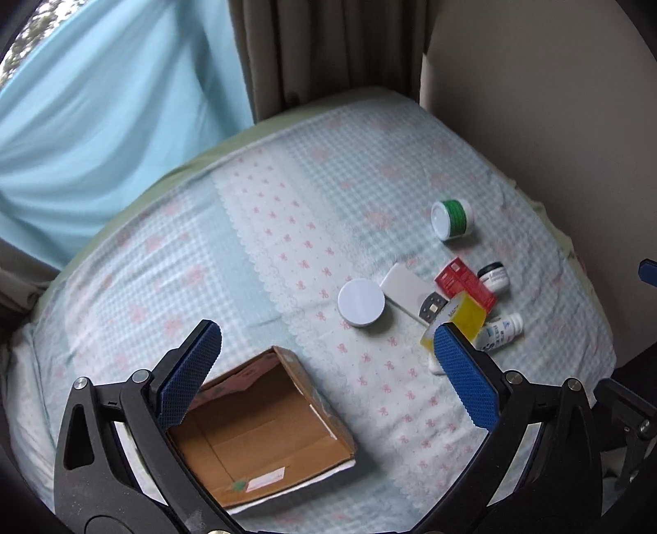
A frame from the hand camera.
> If you stood opposite the camera facing the lens, which side is the green-banded jar on, right or left? Format: JSON
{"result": "left"}
> Stretching a string straight from the camera to each, which of the yellow tape roll or the green-banded jar needs less string? Format: JSON
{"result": "the yellow tape roll"}
> The yellow tape roll would end up on which side, right or left, if the picture were turned through 180°? Format: JSON
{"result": "left"}
